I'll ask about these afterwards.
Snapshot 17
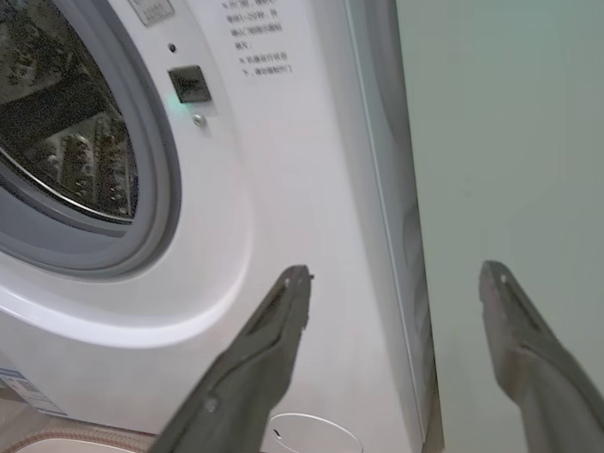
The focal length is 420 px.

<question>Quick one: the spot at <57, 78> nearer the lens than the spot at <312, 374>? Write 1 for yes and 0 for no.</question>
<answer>0</answer>
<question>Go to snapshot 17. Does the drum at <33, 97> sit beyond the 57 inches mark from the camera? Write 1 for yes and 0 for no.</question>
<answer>0</answer>
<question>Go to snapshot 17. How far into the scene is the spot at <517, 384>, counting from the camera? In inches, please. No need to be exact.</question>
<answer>3 inches.</answer>
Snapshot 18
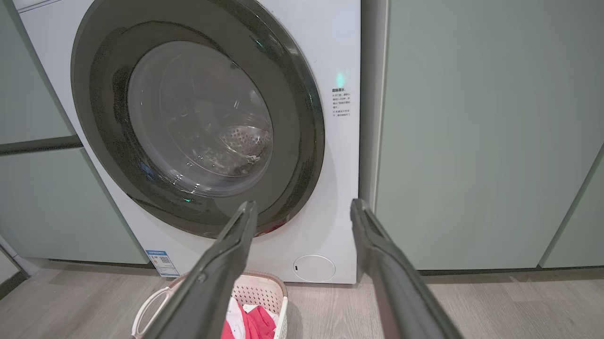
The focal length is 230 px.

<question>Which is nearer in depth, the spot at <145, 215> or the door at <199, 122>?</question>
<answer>The door at <199, 122>.</answer>
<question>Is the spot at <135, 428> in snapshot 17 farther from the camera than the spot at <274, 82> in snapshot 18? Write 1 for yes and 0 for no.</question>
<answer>1</answer>
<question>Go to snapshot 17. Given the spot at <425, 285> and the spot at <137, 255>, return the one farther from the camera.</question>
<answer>The spot at <137, 255>.</answer>
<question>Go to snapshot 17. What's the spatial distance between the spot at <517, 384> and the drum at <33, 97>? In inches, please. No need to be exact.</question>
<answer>28 inches.</answer>
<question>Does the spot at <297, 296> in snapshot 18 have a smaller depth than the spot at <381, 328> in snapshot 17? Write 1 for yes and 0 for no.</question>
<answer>0</answer>
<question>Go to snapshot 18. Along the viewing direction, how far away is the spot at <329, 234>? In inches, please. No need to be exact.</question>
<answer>22 inches.</answer>
